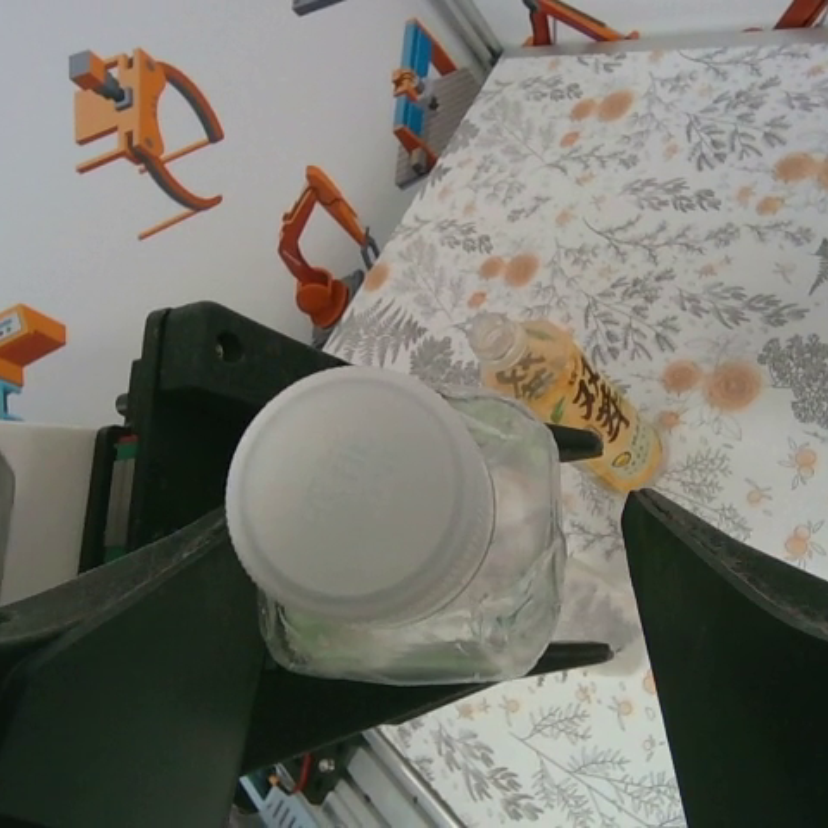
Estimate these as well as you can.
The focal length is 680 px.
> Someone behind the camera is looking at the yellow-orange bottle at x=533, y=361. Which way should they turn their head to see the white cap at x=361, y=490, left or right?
left
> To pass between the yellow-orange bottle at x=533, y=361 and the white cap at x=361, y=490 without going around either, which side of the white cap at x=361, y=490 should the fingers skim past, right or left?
right
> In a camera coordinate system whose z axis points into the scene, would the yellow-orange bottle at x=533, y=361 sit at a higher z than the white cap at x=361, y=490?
yes
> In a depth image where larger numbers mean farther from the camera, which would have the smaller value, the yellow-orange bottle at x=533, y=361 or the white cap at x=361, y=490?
the white cap
